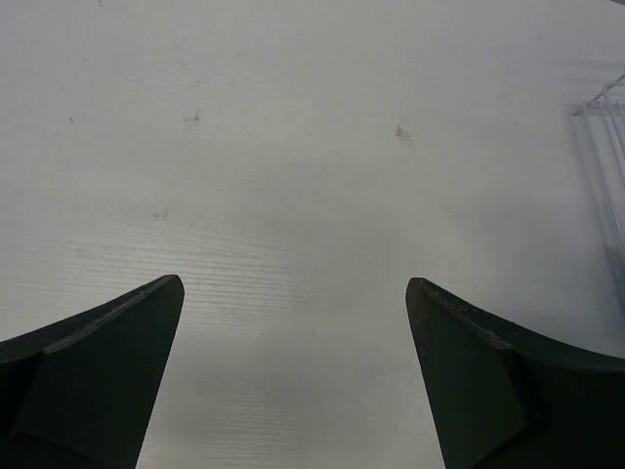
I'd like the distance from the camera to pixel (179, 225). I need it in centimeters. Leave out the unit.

30.0

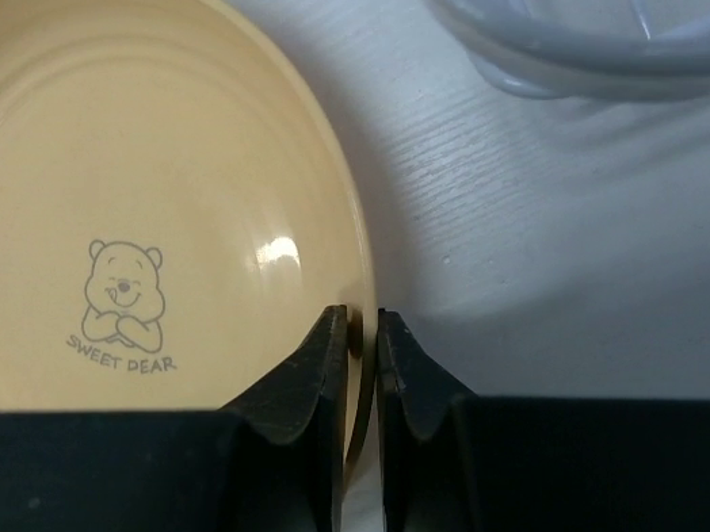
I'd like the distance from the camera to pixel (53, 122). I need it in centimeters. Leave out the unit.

17.5

